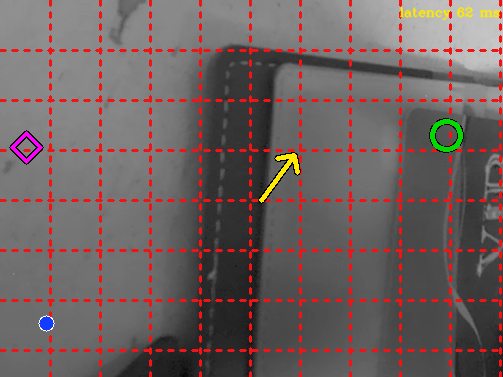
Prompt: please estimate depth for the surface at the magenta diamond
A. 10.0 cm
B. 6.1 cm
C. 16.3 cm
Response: A

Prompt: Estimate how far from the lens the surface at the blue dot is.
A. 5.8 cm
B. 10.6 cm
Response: B

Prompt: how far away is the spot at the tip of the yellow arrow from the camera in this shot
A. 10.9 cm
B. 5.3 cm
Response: A

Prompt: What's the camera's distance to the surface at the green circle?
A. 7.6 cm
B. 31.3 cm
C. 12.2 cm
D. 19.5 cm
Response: C

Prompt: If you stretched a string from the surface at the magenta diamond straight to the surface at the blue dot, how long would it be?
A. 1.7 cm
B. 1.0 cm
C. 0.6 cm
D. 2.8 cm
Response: D

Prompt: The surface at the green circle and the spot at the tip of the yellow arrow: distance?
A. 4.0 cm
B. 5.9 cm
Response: A

